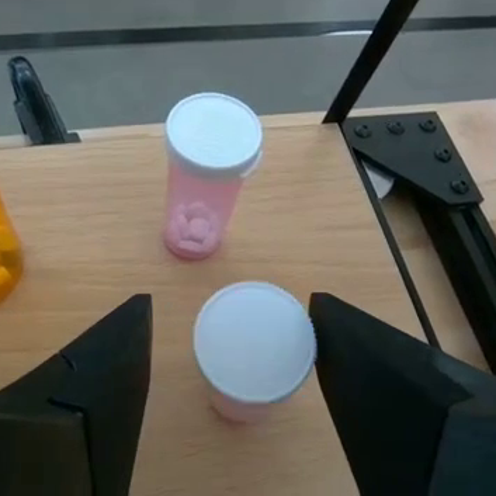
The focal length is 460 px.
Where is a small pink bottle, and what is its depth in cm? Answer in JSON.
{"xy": [215, 131], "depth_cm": 12.3}
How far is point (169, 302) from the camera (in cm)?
16.4
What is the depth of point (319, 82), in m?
1.474
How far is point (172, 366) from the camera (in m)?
0.155
